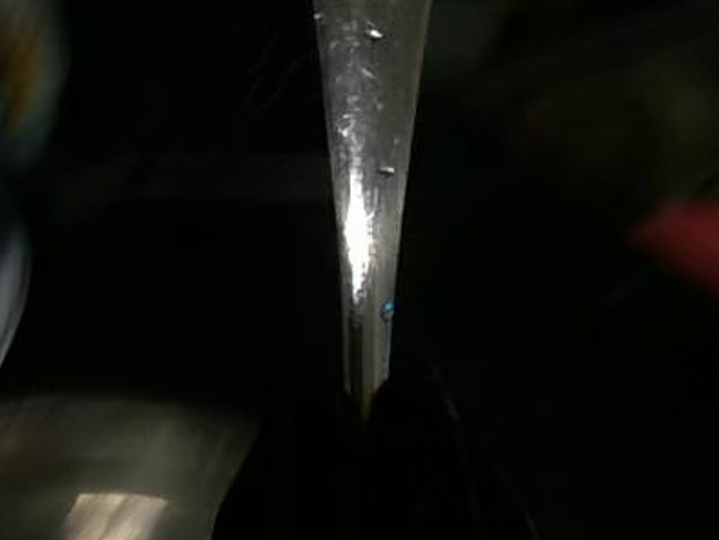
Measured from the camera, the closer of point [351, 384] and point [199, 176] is point [351, 384].
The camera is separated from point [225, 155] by 33.5 centimeters.
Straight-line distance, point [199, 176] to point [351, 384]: 24.8 centimeters.
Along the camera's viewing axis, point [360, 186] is 10.0 centimeters out.
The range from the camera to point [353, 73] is 9.9 centimeters.
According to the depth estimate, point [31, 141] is 29.8 centimeters from the camera.
